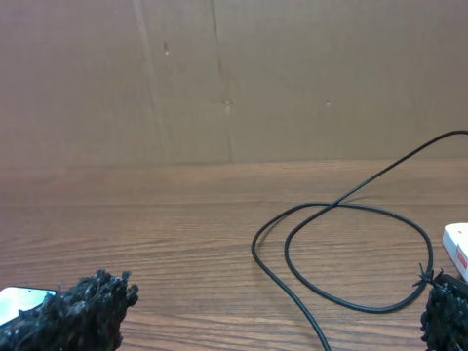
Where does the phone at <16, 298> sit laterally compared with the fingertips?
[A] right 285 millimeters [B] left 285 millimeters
B
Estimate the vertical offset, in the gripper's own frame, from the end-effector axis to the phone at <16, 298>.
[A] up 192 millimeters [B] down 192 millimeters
B
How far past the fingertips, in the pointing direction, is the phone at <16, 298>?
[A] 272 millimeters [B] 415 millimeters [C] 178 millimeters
C
